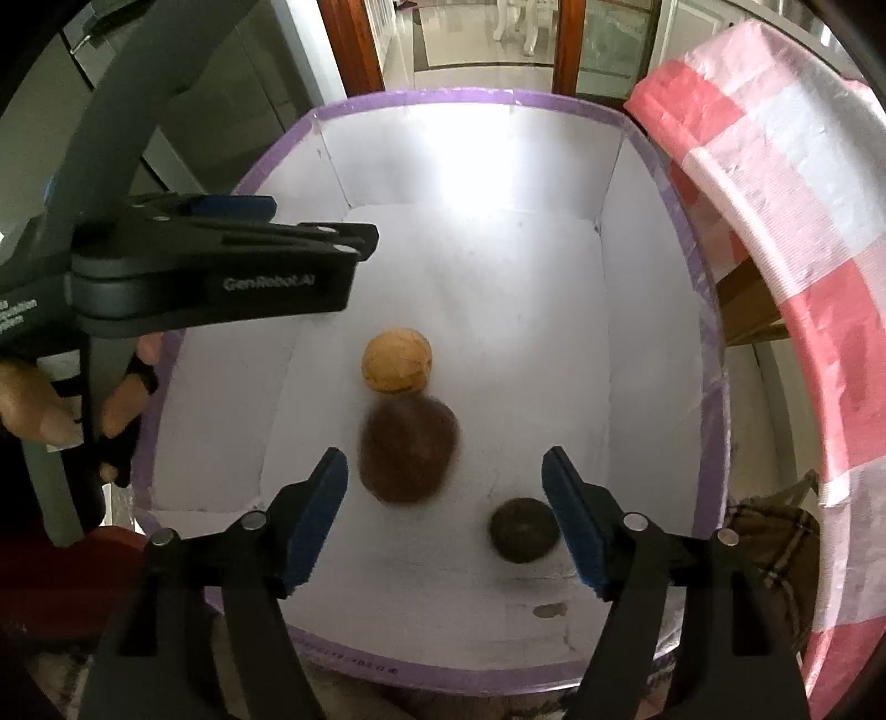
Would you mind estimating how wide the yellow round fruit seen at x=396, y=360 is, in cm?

4.3

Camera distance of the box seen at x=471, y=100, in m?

0.191

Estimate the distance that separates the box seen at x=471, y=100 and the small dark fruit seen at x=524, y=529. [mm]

290

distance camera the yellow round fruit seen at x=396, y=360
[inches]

7.6

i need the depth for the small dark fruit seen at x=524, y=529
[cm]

17.8

